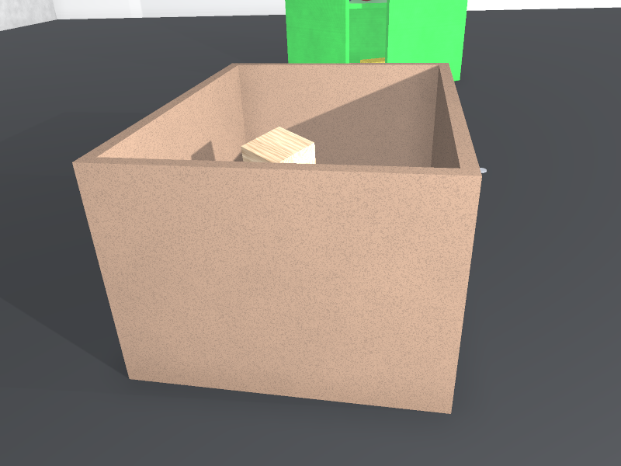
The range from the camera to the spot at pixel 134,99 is 1511 mm.
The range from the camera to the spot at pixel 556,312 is 568 mm.
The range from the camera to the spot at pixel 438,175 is 351 mm.
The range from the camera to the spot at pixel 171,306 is 447 mm.
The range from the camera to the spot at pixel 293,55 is 1591 mm.
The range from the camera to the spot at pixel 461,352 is 518 mm.
